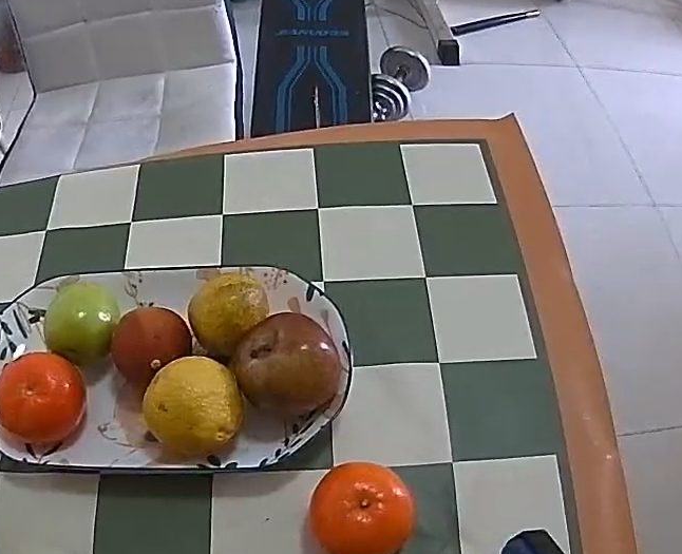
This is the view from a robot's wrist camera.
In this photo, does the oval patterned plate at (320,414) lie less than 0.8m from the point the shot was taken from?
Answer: Yes.
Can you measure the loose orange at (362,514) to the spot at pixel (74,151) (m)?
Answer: It's about 0.890m.
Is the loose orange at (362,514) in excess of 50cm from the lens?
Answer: No.
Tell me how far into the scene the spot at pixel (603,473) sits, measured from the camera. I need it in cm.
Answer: It's 40.6cm away.
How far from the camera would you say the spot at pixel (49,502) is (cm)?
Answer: 38.8cm from the camera.
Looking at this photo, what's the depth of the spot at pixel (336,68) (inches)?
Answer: Around 62.1in.
